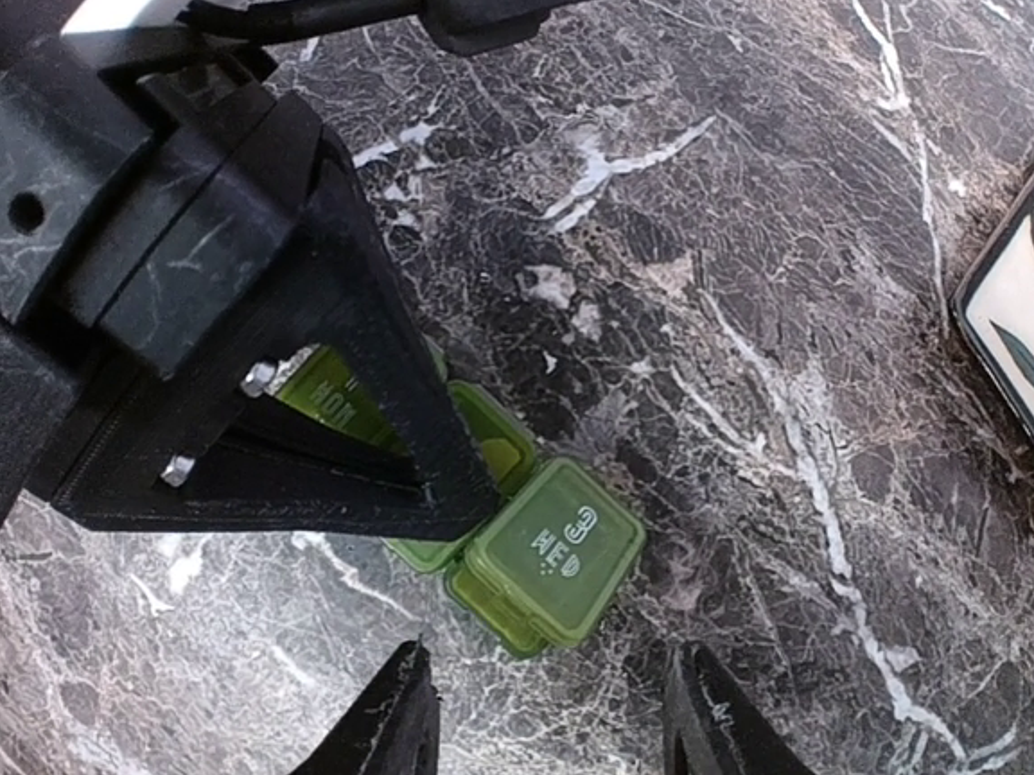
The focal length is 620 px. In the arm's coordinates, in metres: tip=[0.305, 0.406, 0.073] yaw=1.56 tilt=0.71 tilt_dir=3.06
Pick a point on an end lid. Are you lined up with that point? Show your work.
End lid: at (557, 549)
Going straight down, the gripper lands at: (549, 650)
Error right in the picture ≈ 0.002 m
Error up in the picture ≈ 0.020 m
Picture right, in the arm's axes = (cos(yaw), sin(yaw)) = (cos(1.56), sin(1.56)) = (0.011, 1.000)
Picture up, in the arm's axes = (-sin(yaw), cos(yaw)) = (-1.000, 0.011)
Move = error right × picture right + error up × picture up = 0.002 × (0.011, 1.000) + 0.020 × (-1.000, 0.011) = (-0.020, 0.002) m
Target = tip + move = (0.305, 0.406) + (-0.020, 0.002) = (0.285, 0.408) m
Distance to move = √((-0.020)² + 0.002²) = 0.02010 m
Lined up (within 0.02 m)? 0.02010 ≥ 0.02, so no
